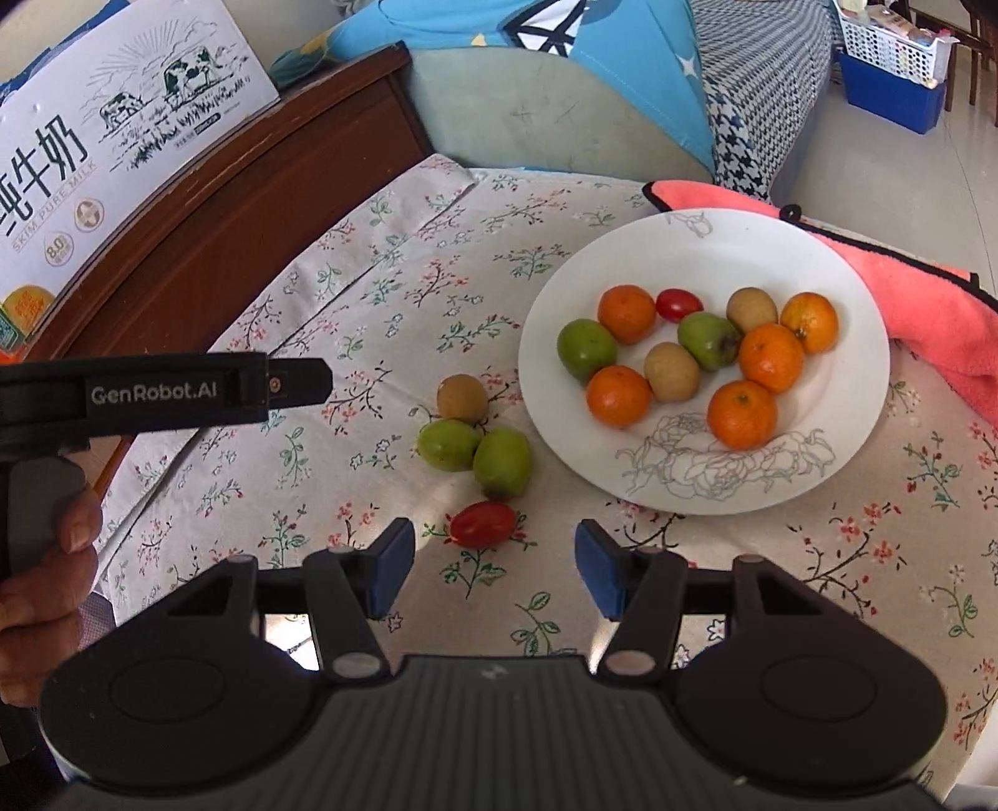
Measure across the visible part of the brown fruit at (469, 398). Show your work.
Actual span ≈ 2.8 cm
Edge pixels: (436, 392), (488, 403)
Span in the image = √((488 − 436)² + (403 − 392)²) = 53 px
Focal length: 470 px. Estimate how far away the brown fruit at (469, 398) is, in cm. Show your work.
Distance = focal length × actual span / span in the image = 470 × 2.8 / 53 = 24.8 cm
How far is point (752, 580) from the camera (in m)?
0.074
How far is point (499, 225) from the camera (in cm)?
38.4
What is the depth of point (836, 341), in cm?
18.8
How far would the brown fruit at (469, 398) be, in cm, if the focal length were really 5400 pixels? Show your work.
Distance = focal length × actual span / span in the image = 5400 × 2.8 / 53 = 285.3 cm
